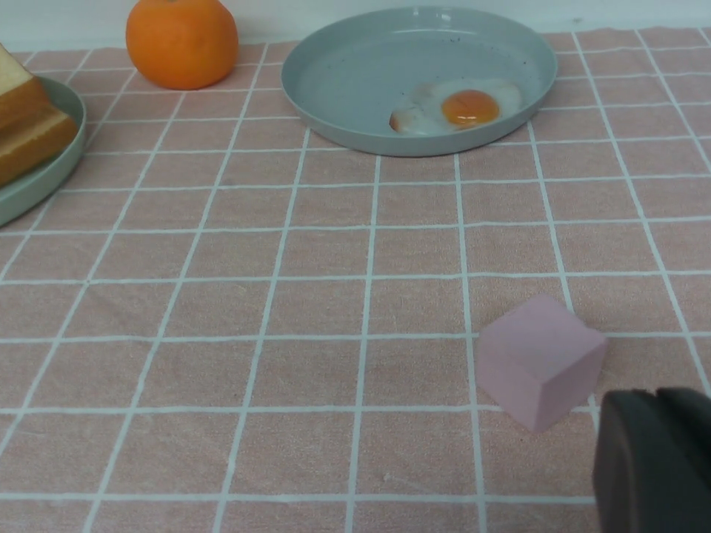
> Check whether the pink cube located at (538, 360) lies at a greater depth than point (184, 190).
no
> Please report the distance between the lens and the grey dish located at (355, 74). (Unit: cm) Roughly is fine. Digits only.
49
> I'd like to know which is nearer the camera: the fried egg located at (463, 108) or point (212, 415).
point (212, 415)
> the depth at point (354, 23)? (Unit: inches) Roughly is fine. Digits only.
20
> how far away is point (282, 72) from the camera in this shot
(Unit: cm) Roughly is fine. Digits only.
47
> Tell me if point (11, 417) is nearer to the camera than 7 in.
no
